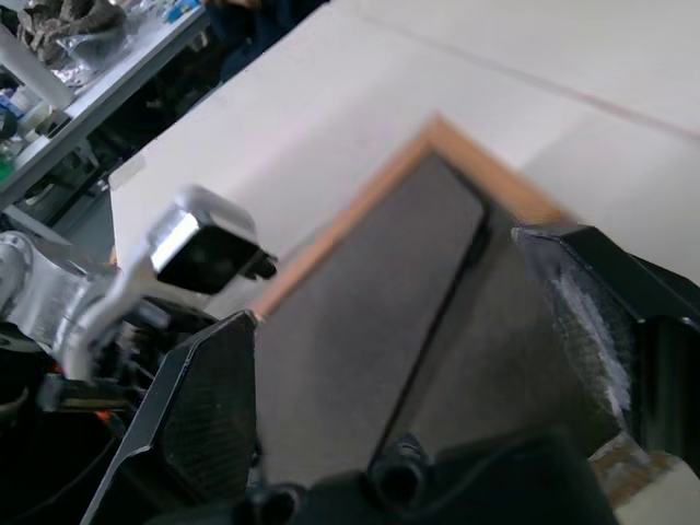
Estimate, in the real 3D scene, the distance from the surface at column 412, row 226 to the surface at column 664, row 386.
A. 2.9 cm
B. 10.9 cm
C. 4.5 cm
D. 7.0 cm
B

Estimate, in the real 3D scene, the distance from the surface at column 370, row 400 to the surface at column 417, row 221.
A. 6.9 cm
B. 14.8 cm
A

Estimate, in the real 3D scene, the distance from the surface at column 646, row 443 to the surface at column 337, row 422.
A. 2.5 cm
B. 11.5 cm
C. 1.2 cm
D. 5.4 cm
B

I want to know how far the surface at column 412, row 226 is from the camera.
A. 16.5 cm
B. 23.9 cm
A

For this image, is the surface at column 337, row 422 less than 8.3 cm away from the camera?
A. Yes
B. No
B

